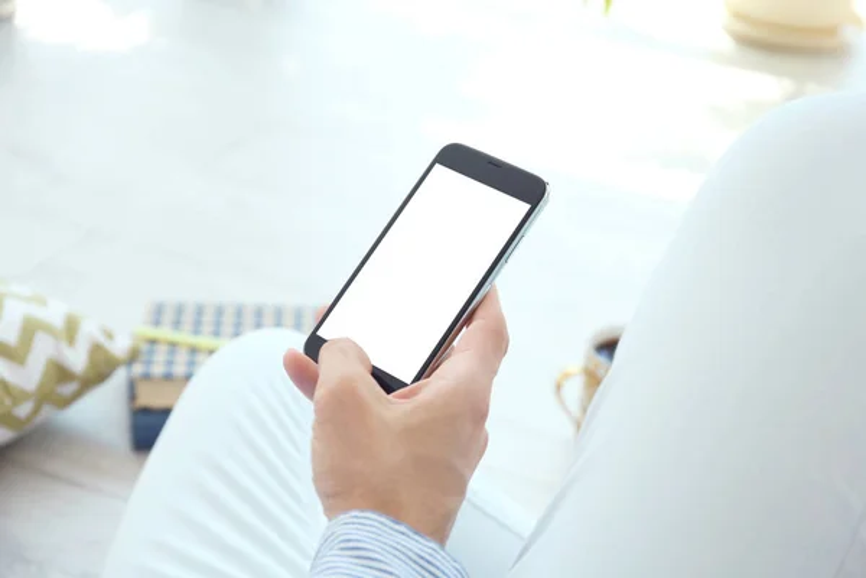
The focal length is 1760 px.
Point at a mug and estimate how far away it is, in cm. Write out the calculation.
Pixel: (589, 372)
Opposite edges: (567, 413), (614, 327)
Span in pixels = √((614 − 567)² + (413 − 327)²) = 98 px
True span ≈ 8.1 cm
Distance from the camera = focal length × true span / span in pixels = 1760 × 8.1 / 98 = 145.5 cm
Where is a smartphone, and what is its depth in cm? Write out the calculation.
Pixel: (432, 263)
Opposite edges: (316, 359), (510, 165)
Span in pixels = √((510 − 316)² + (359 − 165)²) = 274 px
True span ≈ 15.6 cm
Distance from the camera = focal length × true span / span in pixels = 1760 × 15.6 / 274 = 100.2 cm
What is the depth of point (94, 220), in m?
1.847
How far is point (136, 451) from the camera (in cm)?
151.6
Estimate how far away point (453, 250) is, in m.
1.001
